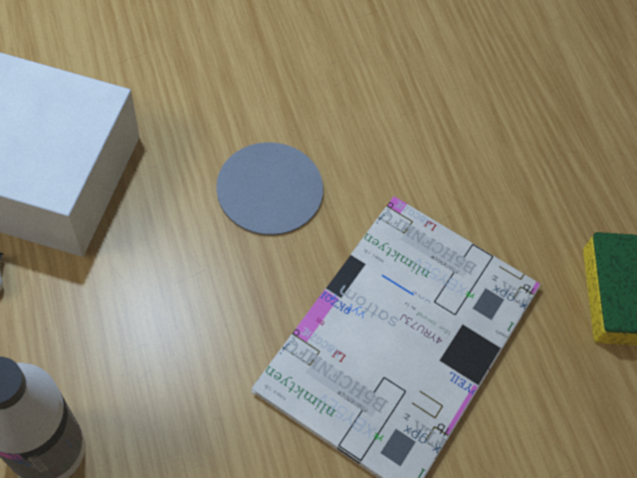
The estimated depth of the point at (353, 342) from the camera is 29.1 inches.
The straight-line distance between the coaster at (269, 188) and the point at (485, 235) is 7.8 inches.
The real-world distance between the point at (353, 342) and the point at (443, 337) is approximately 3.0 inches.
The range from the camera to the coaster at (269, 188) is 31.7 inches.
The range from the camera to the point at (485, 235) is 31.7 inches.
Looking through the camera, the point at (251, 356) is about 29.0 inches away.
As for the point at (78, 434) and the point at (3, 433), the farther away is the point at (78, 434).
In the real scene, the point at (78, 434) and the point at (446, 437) are separated by 11.1 inches, point to point.
